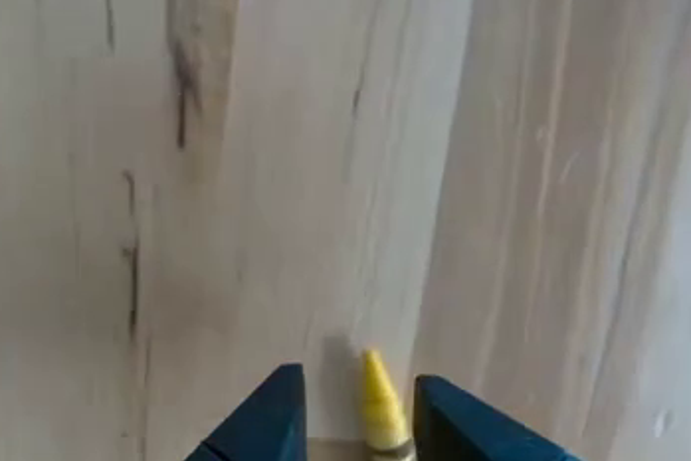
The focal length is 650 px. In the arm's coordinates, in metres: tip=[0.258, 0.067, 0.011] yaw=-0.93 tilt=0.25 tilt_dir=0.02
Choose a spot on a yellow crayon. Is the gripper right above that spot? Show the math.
Yellow crayon: at (389, 438)
Where the gripper would land: (349, 362)
Error right in the image: about 0.007 m
Error up in the image: about -0.015 m
Image right, in the arm's axes = (cos(yaw), sin(yaw)) = (cos(-0.93), sin(-0.93)) = (0.598, -0.802)
Image up, in the arm's axes = (-sin(yaw), cos(yaw)) = (0.802, 0.598)
Move = error right * image right + error up * image up = 0.007 * (0.598, -0.802) + (-0.015) * (0.802, 0.598) = (-0.008, -0.015) m
Target = tip + move = (0.258, 0.067) + (-0.008, -0.015) = (0.250, 0.052) m
Length of the move = sqrt((-0.008)^2 + (-0.015)^2) = 0.017 m
Lined up (within 0.02 m)? 0.017 < 0.02, so yes
